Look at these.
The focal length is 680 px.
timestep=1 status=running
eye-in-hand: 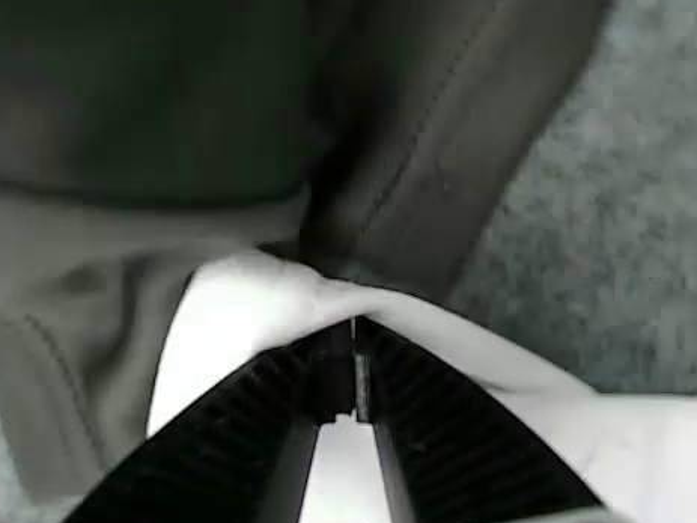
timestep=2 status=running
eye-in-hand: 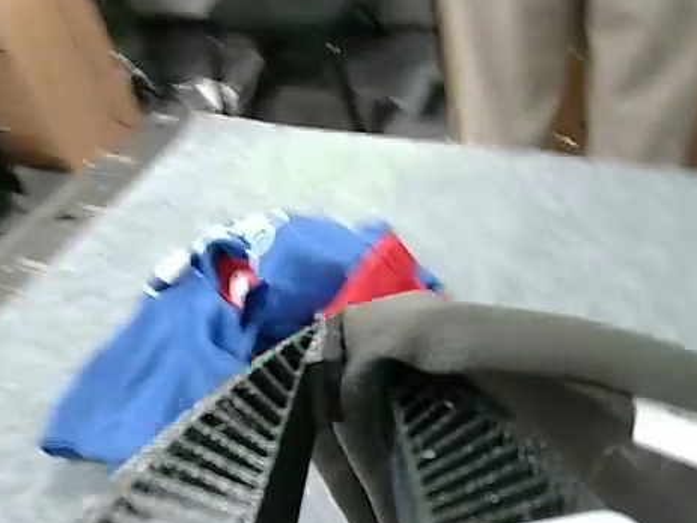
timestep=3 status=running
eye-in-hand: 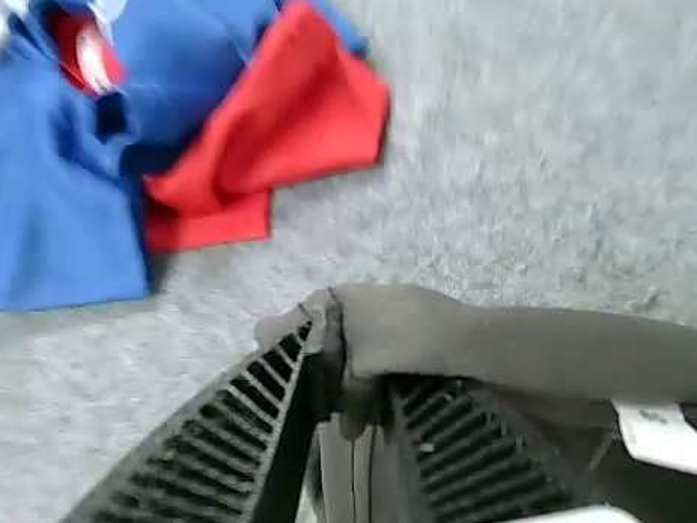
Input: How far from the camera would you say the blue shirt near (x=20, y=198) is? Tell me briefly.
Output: 40.0cm, roughly.
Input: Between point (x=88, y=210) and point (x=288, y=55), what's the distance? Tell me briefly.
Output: ~14.1cm
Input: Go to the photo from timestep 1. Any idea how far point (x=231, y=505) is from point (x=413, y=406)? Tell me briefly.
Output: 3.2cm or so.
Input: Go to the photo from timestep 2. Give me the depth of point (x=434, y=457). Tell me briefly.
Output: It's 9.5cm away.
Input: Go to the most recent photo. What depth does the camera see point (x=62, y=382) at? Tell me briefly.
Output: Point (x=62, y=382) sits about 36.8cm away.
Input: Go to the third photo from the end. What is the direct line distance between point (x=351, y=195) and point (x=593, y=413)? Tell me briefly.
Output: 6.5cm or so.
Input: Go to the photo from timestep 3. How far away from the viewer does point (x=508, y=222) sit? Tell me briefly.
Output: 35.5cm, roughly.
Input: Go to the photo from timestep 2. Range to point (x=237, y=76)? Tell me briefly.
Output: 215.0cm.
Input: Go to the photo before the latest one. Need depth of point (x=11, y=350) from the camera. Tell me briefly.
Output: Roughly 60.8cm.
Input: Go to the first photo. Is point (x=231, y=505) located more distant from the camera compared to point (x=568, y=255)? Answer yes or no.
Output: no
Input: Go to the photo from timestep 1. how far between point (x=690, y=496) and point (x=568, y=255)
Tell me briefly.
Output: Roughly 5.4cm.
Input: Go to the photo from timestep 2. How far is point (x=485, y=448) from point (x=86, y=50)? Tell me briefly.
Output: Straight line: 214.8cm.
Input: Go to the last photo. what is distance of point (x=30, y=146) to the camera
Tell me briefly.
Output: The depth is 40.8cm.
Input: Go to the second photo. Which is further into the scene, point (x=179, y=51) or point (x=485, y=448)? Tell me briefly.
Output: Point (x=179, y=51) is further.
